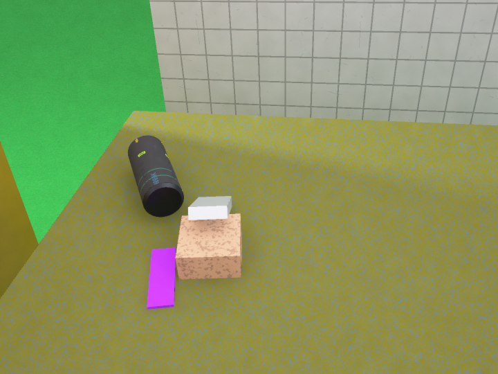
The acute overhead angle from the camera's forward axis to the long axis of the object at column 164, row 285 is 3 deg.
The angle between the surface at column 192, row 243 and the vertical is 90 deg.
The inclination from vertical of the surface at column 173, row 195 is 0 deg.
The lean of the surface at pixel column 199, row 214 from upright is 31 deg.
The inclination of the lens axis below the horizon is 36 deg.
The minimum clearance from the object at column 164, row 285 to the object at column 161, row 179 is 6 centimeters.
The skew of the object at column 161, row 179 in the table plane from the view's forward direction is 18 deg.
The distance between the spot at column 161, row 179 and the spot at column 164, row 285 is 14 centimeters.
